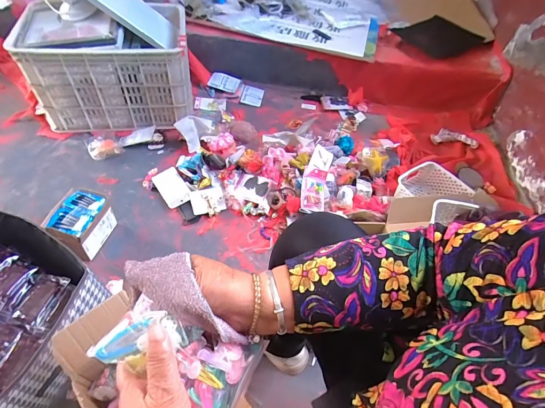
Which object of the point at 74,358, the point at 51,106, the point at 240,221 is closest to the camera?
the point at 74,358

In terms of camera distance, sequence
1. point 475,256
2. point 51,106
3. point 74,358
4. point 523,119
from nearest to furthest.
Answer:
point 475,256
point 74,358
point 51,106
point 523,119

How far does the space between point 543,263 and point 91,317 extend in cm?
60.8

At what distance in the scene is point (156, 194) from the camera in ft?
3.411

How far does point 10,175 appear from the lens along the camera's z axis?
105.7cm

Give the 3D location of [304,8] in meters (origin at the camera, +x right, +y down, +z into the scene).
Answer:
(0.171, -1.051, 1.727)

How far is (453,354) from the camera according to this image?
0.239m

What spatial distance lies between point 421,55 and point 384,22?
0.343 m

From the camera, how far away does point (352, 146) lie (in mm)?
1184

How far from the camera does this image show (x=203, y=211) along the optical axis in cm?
99.3

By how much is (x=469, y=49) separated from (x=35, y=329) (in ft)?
6.098

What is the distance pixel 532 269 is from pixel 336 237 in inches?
9.19

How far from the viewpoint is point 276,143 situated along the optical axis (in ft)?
3.691

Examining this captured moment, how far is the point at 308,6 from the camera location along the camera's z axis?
1753mm

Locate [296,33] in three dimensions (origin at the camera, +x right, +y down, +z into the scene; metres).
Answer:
(0.111, -0.797, 1.503)

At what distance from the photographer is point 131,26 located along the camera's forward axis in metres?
1.059

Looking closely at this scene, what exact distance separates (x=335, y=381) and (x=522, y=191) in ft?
3.798

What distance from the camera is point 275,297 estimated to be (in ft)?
1.014

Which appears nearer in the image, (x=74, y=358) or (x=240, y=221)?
(x=74, y=358)

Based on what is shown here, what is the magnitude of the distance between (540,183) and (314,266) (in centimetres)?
118.7

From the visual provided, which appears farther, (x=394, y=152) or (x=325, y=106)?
(x=325, y=106)

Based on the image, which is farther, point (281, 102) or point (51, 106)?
point (281, 102)

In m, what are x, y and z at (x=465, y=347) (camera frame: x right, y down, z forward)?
(0.143, 0.107, 0.238)
